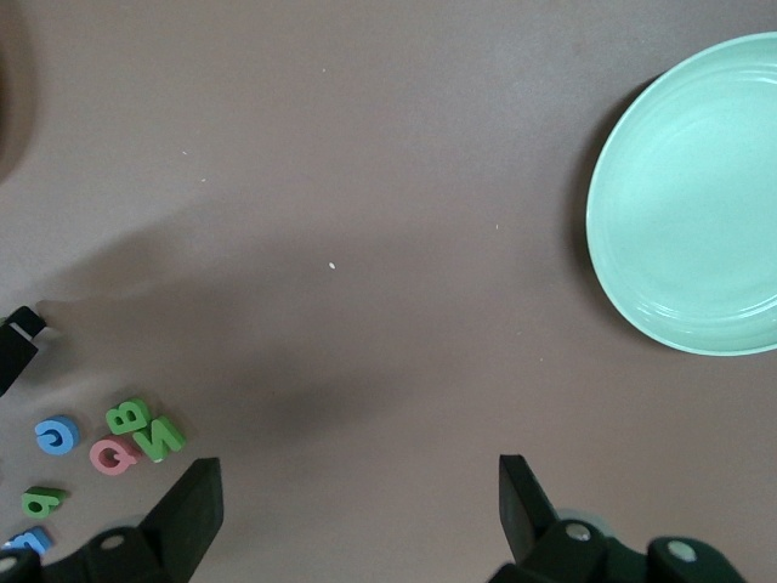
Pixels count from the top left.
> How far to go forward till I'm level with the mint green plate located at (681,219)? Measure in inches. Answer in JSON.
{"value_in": 6.4}
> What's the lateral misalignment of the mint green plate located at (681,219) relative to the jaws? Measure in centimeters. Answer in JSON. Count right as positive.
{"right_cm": 20.9}
